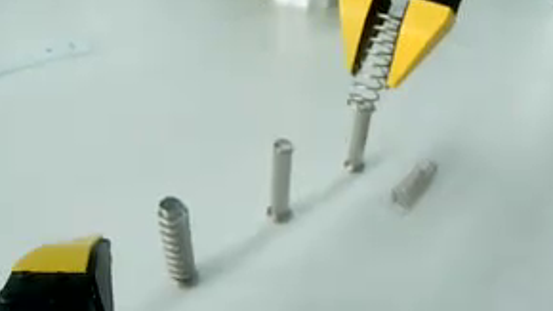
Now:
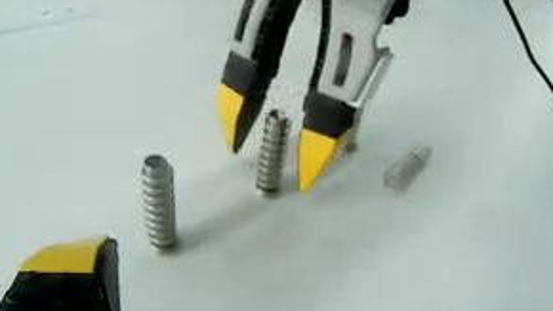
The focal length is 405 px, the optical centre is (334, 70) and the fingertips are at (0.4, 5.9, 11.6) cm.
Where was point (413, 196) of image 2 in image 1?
[421, 211]
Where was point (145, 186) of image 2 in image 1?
[162, 227]
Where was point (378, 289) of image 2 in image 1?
[390, 305]
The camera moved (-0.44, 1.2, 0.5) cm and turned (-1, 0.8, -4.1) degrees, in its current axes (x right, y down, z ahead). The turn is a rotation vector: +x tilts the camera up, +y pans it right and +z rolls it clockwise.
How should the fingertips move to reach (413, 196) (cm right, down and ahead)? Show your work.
Match in image 1: (421, 211)
Lens distortion: too large to triangulate
Depth ≈ 27.0 cm
Right of the camera ≈ 5.6 cm
Down from the camera ≈ 8.8 cm
Offset = (right, down, depth) - fingertips = (5.6, 8.8, 27.0) - (0.4, 5.9, 11.6) = (5.2, 2.9, 15.4) cm
If I closed now, would that point be between the fingertips? no
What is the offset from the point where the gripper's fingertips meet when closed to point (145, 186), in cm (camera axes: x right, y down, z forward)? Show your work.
Match in image 1: (162, 227)
Lens distortion: too large to triangulate
Depth ≈ 16.3 cm
Right of the camera ≈ -8.5 cm
Down from the camera ≈ 5.2 cm
Offset = (right, down, depth) - fingertips = (-8.5, 5.2, 16.3) - (0.4, 5.9, 11.6) = (-8.9, -0.7, 4.7) cm
If I closed now, would that point be between the fingertips? no
